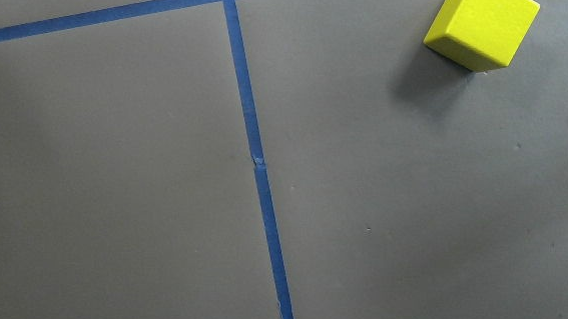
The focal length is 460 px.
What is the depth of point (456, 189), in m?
0.373
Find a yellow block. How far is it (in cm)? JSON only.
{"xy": [484, 19], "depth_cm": 31.6}
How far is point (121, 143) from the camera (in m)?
0.367
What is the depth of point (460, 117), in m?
0.369
